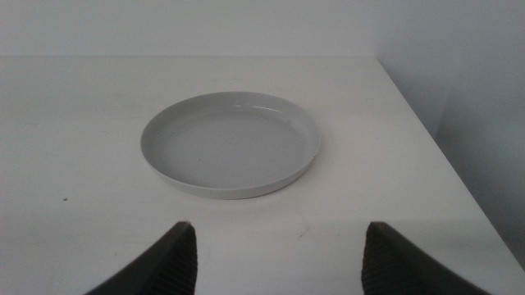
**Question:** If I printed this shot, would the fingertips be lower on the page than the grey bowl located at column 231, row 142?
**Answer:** Yes.

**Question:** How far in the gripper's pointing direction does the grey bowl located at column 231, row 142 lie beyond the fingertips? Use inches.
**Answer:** I'd say 11.2 in.

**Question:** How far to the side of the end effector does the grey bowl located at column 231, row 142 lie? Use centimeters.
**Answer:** Around 4.2 cm to the left.

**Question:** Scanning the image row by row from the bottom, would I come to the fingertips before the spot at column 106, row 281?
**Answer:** No.

